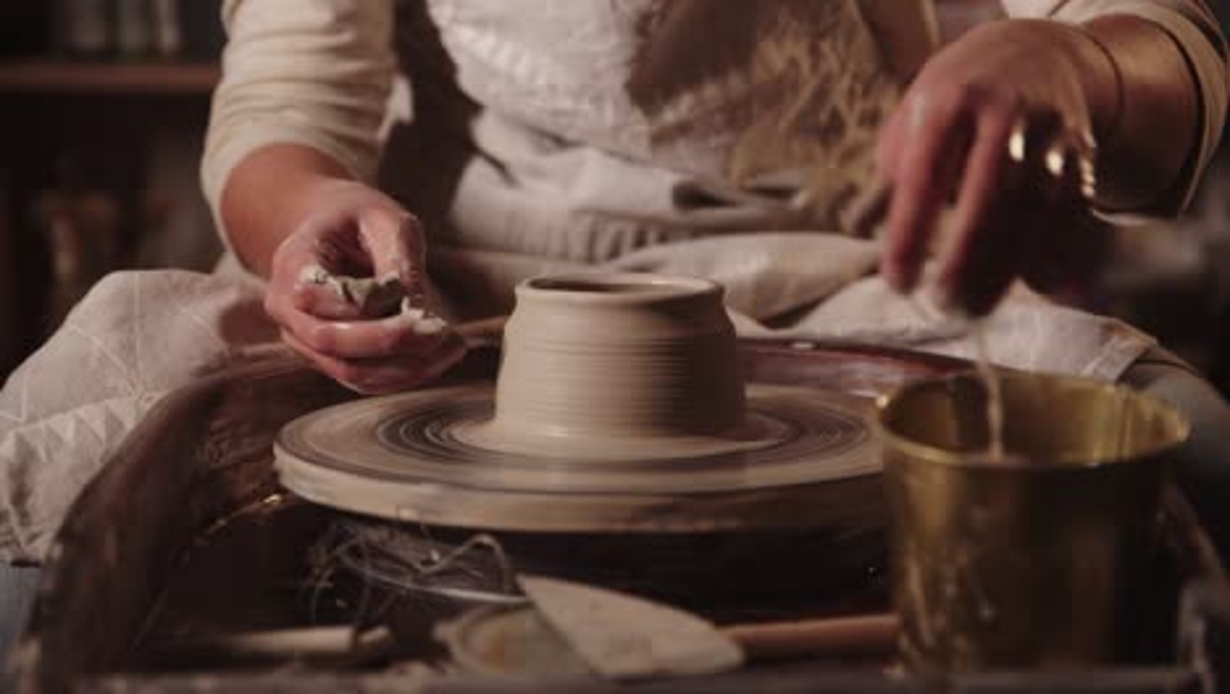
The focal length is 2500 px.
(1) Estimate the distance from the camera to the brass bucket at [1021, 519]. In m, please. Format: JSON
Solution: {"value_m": 1.04}
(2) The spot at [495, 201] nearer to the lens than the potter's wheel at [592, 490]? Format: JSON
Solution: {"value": false}
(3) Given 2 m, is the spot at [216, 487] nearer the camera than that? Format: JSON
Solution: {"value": true}
